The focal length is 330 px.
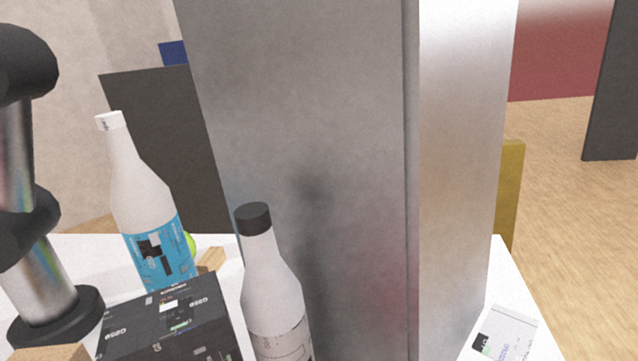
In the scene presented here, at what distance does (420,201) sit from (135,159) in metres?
0.37

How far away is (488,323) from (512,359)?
0.05 metres

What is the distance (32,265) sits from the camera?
1.433 ft

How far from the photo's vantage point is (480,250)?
36.6 cm

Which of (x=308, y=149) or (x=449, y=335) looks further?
(x=449, y=335)

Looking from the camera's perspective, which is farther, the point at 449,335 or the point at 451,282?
the point at 449,335

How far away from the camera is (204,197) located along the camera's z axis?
110.5 cm

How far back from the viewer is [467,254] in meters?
0.33

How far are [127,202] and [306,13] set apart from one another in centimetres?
34.2

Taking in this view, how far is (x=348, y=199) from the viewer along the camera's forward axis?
25.4 cm

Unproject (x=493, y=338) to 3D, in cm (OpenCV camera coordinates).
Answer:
(21.0, 19.1, 40.0)

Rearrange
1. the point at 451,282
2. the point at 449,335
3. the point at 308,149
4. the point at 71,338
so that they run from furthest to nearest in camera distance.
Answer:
the point at 71,338 > the point at 449,335 > the point at 451,282 > the point at 308,149

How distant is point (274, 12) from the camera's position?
0.23 metres

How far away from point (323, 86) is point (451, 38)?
8.5 centimetres

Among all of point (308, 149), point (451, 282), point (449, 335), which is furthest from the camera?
point (449, 335)

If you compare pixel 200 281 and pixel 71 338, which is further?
pixel 71 338

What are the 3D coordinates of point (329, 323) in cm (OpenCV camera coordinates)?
(1.1, 14.8, 34.4)

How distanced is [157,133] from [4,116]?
69.0cm

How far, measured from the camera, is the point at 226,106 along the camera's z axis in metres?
0.32

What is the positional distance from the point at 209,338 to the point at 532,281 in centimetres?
172.4

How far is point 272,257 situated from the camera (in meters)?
0.29

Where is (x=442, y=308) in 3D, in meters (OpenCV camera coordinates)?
(0.111, 0.116, 0.299)

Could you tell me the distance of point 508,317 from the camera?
424 mm
